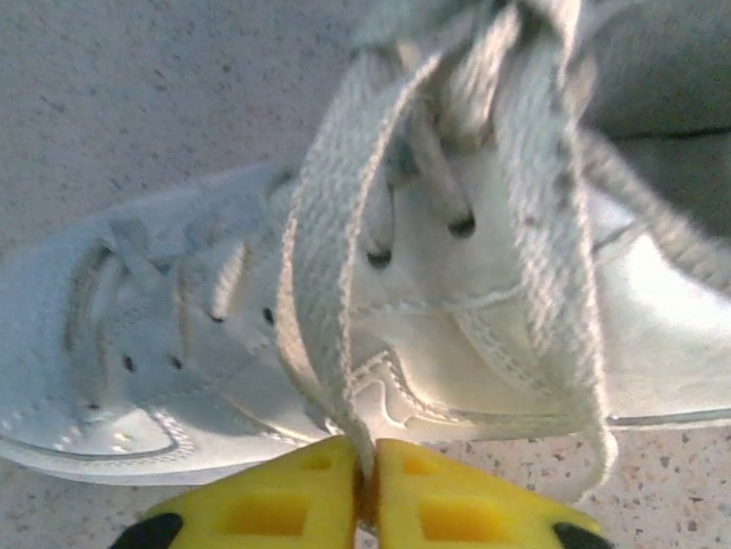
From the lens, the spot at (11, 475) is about 7.4 inches away.
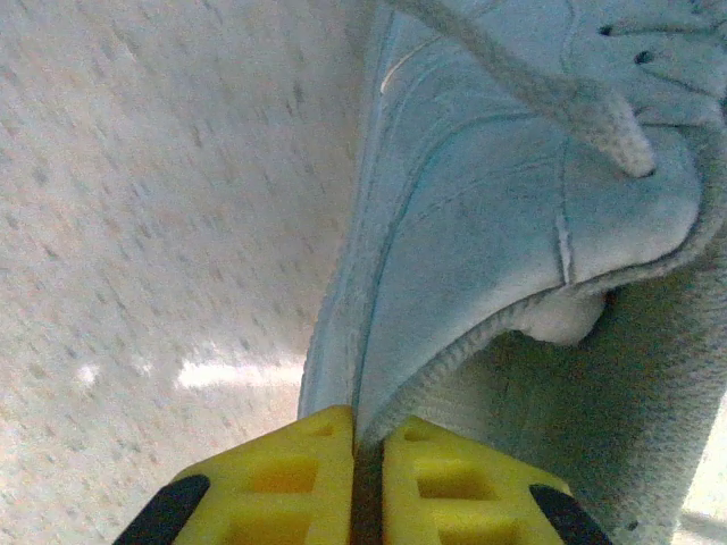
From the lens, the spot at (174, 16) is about 5.8 inches away.
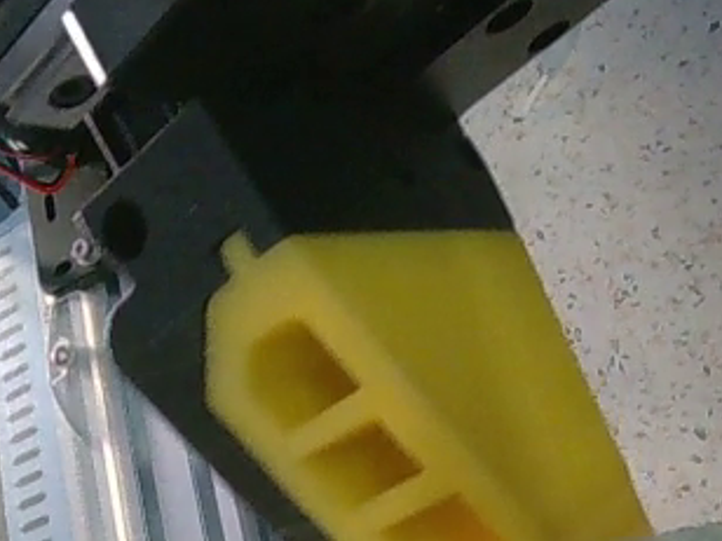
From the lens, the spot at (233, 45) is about 3.7 inches away.
